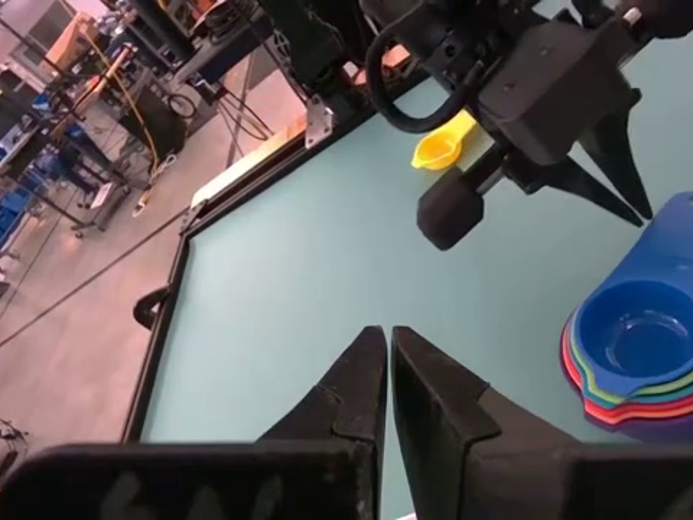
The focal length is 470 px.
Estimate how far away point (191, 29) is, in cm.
108.3
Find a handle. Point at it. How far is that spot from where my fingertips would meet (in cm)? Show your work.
Where the fingertips would meet: pixel (388, 346), depth ≈ 11.0 cm
Handle: pixel (143, 311), depth ≈ 74.8 cm
Ahead = object depth − fingertip depth = 74.8 − 11.0 = 63.8 cm
Right of the fingertips ≈ -33.2 cm
Down from the fingertips ≈ 5.6 cm
Distance = √(ahead² + right² + down²) = √(63.8² + (-33.2)² + 5.6²) = 72.1 cm
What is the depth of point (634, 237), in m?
0.34
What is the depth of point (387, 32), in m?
0.24
